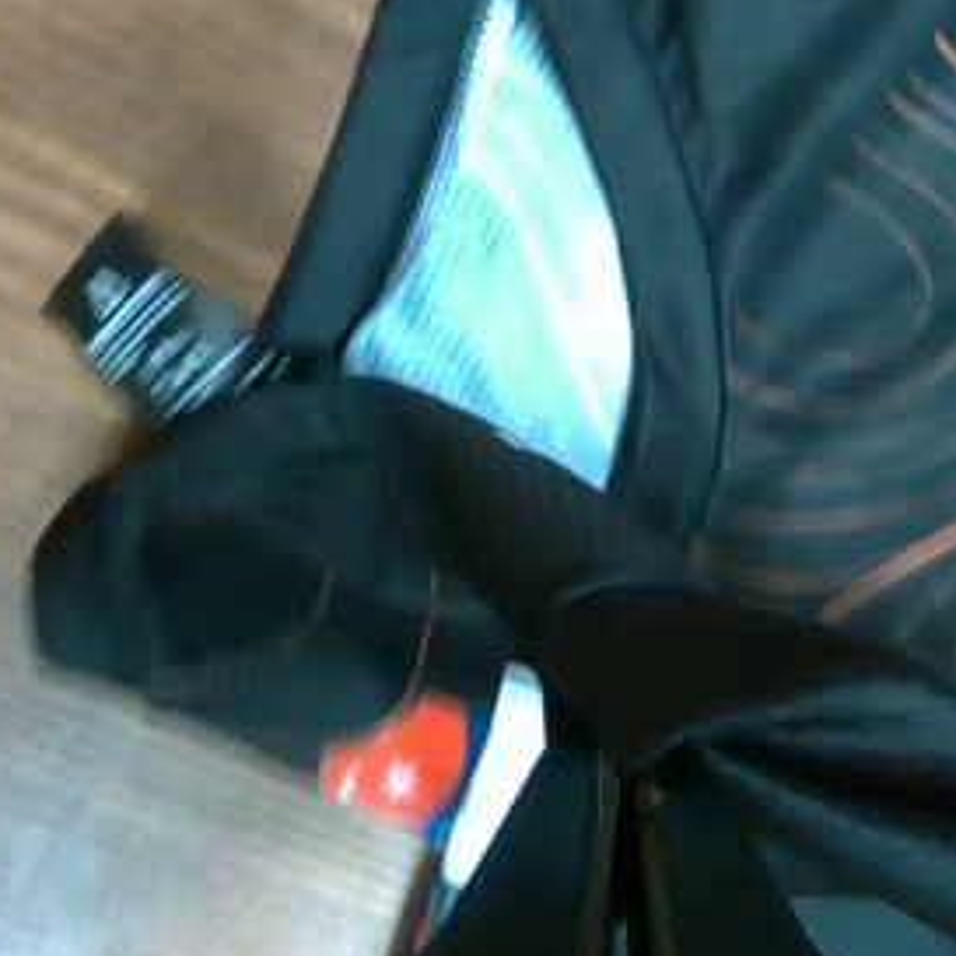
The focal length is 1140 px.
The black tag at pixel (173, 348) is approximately 2.1 cm in width.
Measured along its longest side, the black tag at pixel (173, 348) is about 3.4 cm.
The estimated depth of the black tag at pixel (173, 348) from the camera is 19.1 cm.
